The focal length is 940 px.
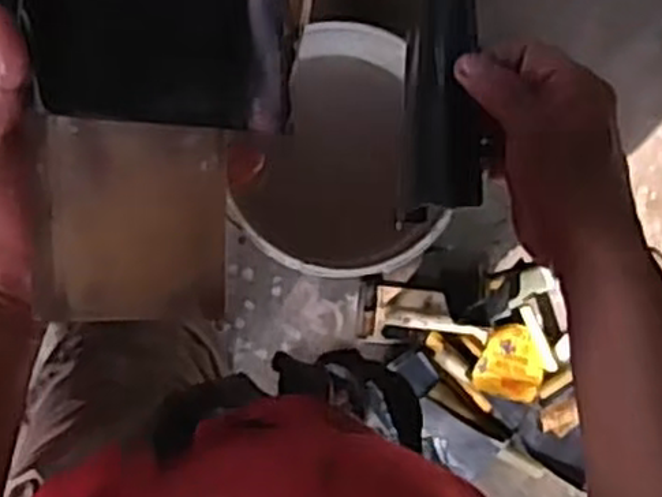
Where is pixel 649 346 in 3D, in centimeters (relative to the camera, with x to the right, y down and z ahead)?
(15.5, 4.7, 45.1)

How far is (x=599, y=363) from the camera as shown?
46.3cm

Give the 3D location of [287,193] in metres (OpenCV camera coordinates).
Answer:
(-0.053, -0.069, 1.170)

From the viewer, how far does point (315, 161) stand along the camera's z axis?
115.9 cm

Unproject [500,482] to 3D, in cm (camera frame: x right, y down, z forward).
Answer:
(25.2, 34.7, 138.9)

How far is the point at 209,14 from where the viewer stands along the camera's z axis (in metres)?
0.408

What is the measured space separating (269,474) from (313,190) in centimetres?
77.0

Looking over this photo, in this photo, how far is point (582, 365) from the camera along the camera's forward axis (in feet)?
1.559

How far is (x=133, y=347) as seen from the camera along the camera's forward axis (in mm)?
763

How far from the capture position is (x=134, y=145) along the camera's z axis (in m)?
0.415

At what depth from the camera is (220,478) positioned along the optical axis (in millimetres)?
417

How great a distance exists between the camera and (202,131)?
0.413 m

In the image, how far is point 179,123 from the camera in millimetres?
411
